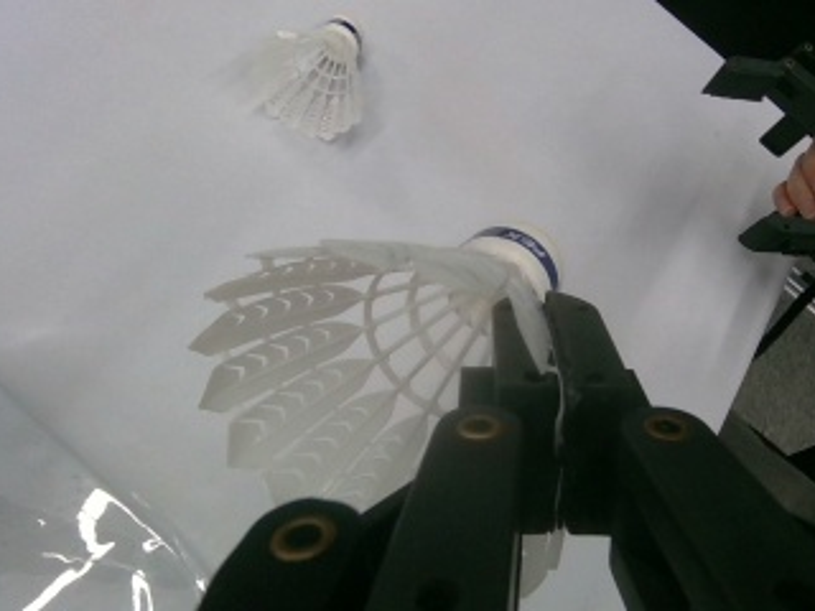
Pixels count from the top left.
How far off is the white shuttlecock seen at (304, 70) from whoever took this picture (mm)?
It's about 344 mm away.
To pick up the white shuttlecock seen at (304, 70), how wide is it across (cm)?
Somewhere near 6.3 cm.
